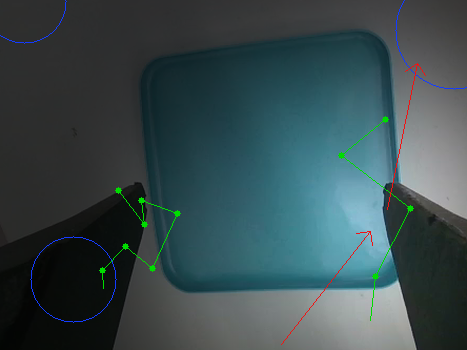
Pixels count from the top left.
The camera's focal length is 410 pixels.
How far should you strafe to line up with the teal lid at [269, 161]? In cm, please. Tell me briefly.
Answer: Best guess: 0.4 cm to the right.
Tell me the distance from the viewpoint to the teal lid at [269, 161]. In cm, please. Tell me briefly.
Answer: 30.7 cm.
